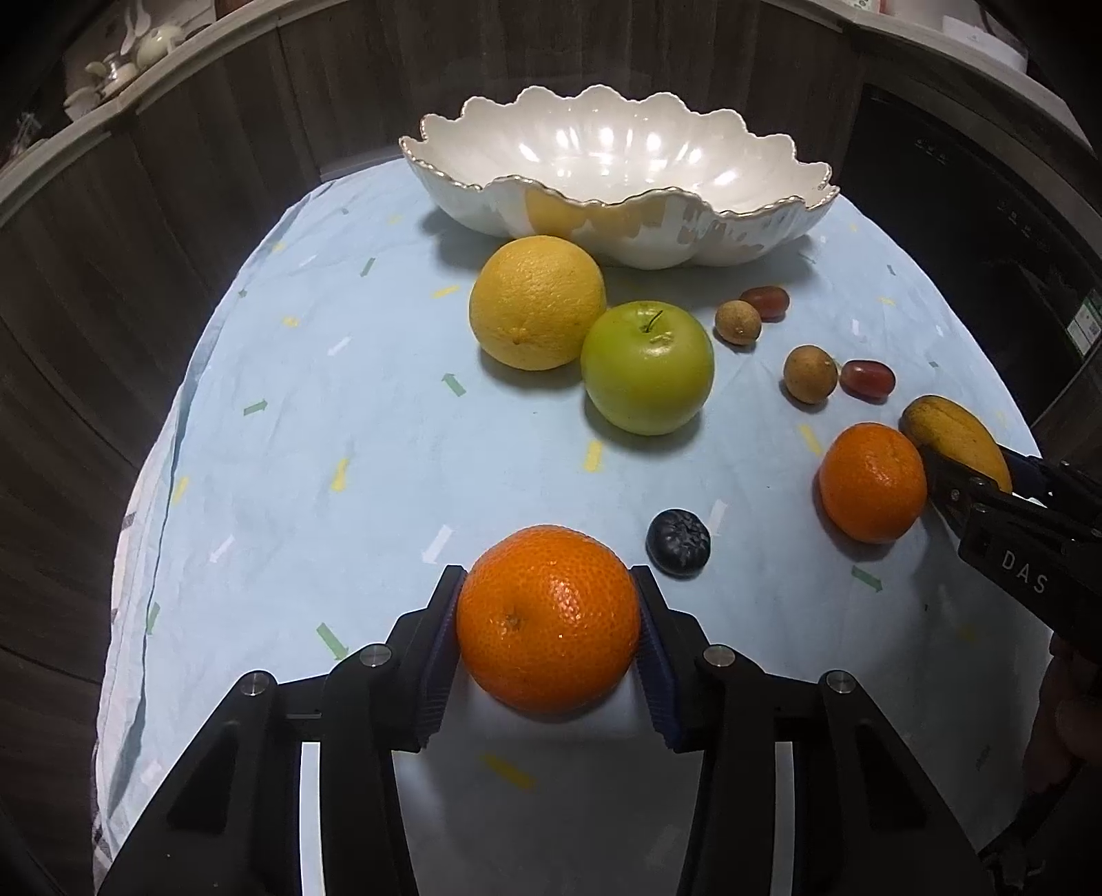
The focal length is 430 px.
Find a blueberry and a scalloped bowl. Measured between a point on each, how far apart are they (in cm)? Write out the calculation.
Blueberry: pixel (679, 542), depth ~ 12.3 cm
Scalloped bowl: pixel (663, 209), depth ~ 14.1 cm
Gap in the image plane ~ 12.5 cm
Depth gap = 14.1 - 12.3 = 1.8 cm
Total distance = sqrt(gap in the image plane**2 + depth gap**2) = sqrt(12.5**2 + 1.8**2) = 12.6 cm
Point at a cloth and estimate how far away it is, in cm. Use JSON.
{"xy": [342, 446], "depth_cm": 15.7}
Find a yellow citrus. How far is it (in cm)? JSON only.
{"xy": [537, 297], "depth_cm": 13.8}
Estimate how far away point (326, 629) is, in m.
0.12
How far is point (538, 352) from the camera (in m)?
0.15
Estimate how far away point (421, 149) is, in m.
0.20
